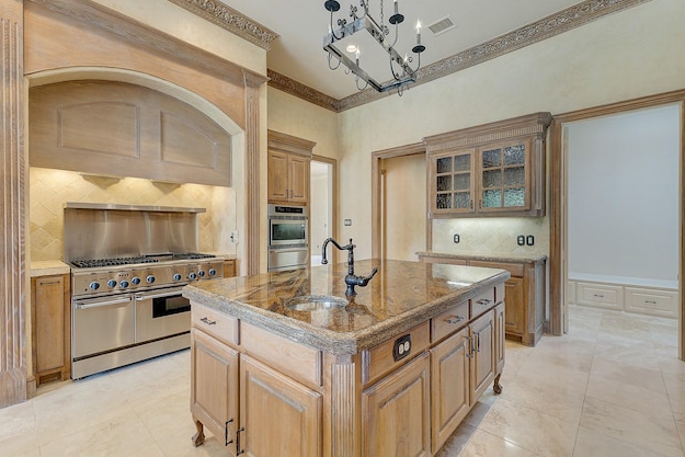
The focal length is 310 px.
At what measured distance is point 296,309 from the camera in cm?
136

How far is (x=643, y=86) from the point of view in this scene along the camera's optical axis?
2.94 meters

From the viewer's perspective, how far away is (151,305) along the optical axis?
2.89m

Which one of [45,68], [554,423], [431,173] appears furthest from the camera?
[431,173]

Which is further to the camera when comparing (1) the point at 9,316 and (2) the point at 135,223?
(2) the point at 135,223

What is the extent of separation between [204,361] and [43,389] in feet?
6.01

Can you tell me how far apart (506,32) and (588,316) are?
3.76m

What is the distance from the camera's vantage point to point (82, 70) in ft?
8.22

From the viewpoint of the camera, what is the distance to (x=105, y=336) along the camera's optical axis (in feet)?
8.70

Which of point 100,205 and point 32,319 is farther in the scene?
point 100,205

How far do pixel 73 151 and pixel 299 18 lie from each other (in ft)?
8.22

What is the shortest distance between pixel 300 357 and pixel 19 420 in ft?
7.50

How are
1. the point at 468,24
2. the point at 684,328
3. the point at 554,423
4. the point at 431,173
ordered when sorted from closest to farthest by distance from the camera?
the point at 554,423 < the point at 684,328 < the point at 468,24 < the point at 431,173

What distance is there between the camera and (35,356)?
2.37 metres

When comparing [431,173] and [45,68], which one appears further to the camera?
[431,173]

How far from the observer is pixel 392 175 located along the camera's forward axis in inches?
208

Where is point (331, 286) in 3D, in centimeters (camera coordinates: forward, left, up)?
(173, 6, -32)

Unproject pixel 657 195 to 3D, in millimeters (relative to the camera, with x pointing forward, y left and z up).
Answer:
(4408, -4471, 467)

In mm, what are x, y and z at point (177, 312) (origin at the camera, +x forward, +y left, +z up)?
(3060, 1622, -828)

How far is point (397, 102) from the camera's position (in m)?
4.77

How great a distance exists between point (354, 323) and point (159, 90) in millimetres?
3184

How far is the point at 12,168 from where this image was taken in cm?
221

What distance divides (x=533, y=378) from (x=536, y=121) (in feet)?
8.41
